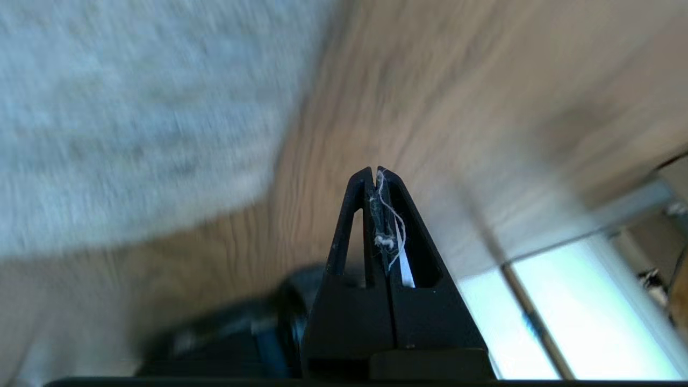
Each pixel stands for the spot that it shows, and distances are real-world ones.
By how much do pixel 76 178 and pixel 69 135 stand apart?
24 millimetres

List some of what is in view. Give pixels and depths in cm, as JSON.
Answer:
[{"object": "rug", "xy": [134, 107], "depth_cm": 15.7}]

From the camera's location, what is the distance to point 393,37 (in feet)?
0.605

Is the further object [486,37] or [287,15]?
[486,37]

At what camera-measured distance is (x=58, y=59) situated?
0.418ft

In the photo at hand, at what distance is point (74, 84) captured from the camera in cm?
13.8

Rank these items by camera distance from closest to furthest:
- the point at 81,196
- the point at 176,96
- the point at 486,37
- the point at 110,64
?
1. the point at 110,64
2. the point at 176,96
3. the point at 81,196
4. the point at 486,37

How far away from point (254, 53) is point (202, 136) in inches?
1.91

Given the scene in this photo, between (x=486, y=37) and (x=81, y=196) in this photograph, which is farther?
(x=486, y=37)

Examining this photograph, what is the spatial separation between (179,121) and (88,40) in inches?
1.69

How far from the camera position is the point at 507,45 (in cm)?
22.3

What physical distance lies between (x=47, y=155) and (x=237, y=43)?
10.6cm

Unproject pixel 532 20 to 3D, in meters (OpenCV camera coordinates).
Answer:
(0.119, -0.112, 0.218)

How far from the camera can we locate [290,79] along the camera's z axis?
17.1 centimetres

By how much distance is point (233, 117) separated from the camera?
0.552ft

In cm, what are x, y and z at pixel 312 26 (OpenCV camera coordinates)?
(-1.5, -7.9, 16.0)

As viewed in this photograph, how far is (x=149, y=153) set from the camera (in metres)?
0.167

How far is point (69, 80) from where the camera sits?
13.5 cm
